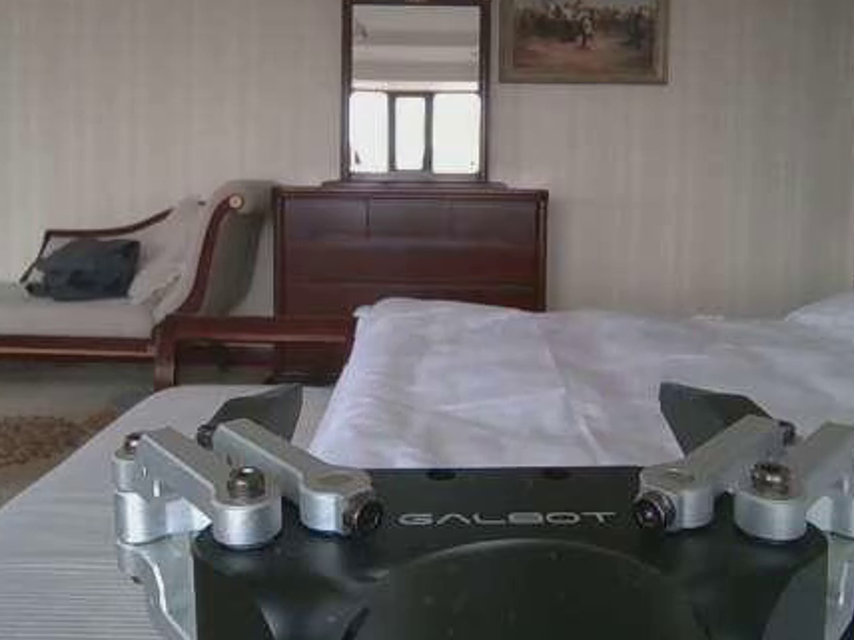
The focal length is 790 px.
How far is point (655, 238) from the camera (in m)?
3.797
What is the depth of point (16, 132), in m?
3.751
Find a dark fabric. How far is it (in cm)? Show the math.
Pixel: (88, 268)
Edges: (34, 269), (134, 269)
Span in the image = 134 - 34 = 100 px
True span ≈ 40.8 cm
Distance = focal length * true span / span in the image = 790 * 40.8 / 100 = 322.3 cm
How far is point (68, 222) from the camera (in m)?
3.772
